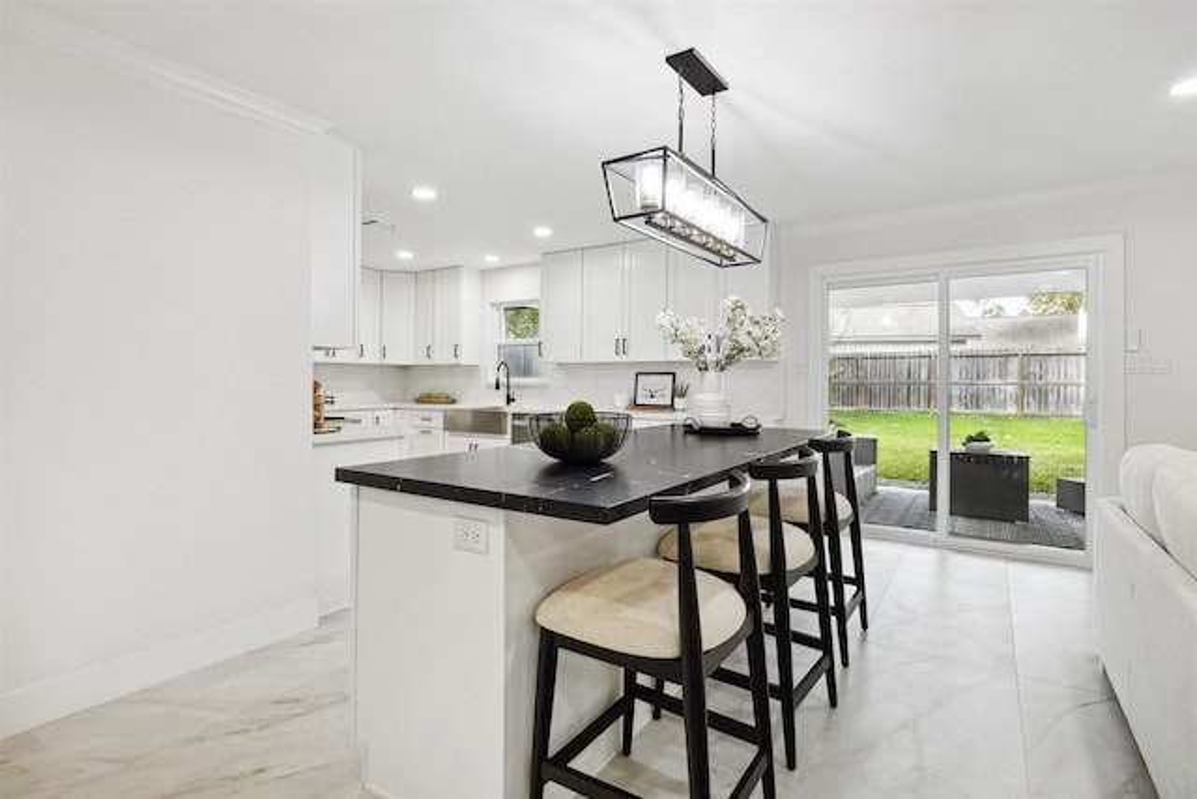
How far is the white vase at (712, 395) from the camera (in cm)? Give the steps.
Opposite edges: (710, 370), (710, 427)
Actual span ≈ 29.0 cm
Apparent span = 427 − 370 = 57 px
Focal length ≈ 600 px
Distance = focal length × actual span ÷ apparent span = 600 × 29.0 ÷ 57 = 305.3 cm
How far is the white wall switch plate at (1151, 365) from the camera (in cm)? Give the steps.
Opposite edges: (1125, 364), (1171, 364)
Actual span ≈ 27.8 cm
Apparent span = 1171 − 1125 = 46 px
Distance = focal length × actual span ÷ apparent span = 600 × 27.8 ÷ 46 = 362.6 cm
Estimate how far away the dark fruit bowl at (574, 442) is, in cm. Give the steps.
Opposite edges: (529, 431), (631, 429)
Actual span ≈ 31.8 cm
Apparent span = √((631 − 529)² + (431 − 429)²) = 102 px
Distance = focal length × actual span ÷ apparent span = 600 × 31.8 ÷ 102 = 187.1 cm
